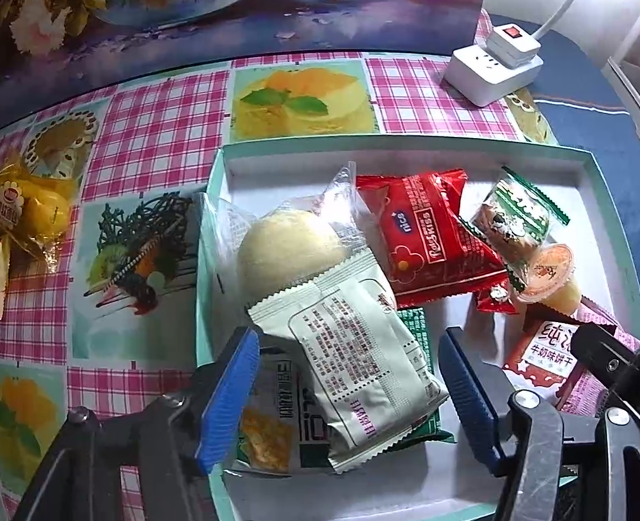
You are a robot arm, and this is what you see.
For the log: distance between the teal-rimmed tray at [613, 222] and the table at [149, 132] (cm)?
37.9
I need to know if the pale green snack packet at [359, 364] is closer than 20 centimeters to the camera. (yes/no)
yes
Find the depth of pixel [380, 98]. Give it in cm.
25.0
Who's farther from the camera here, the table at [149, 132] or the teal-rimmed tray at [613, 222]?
table
